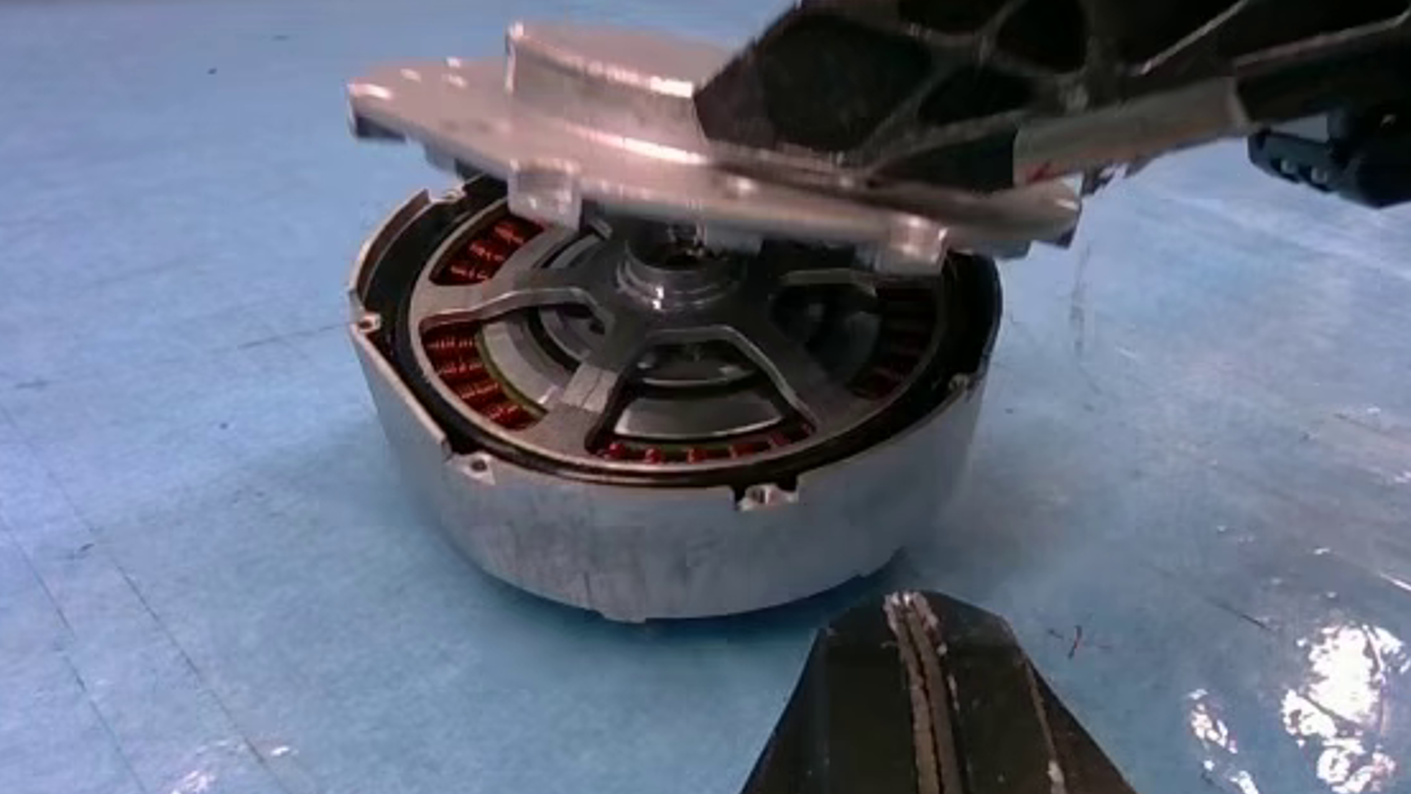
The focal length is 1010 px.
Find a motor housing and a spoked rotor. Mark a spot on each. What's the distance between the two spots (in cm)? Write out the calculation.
Motor housing: pixel (662, 486), depth: about 12.1 cm
Spoked rotor: pixel (677, 358), depth: about 13.1 cm
Difference across the image: about 1.7 cm
Depth difference = 13.1 - 12.1 = 1.0 cm
Distance = sqrt(difference across the image^2 + depth difference^2) = sqrt(1.7^2 + 1.0^2) = 2.0 cm
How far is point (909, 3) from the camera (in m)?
0.091
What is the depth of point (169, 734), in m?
0.117
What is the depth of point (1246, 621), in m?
0.150
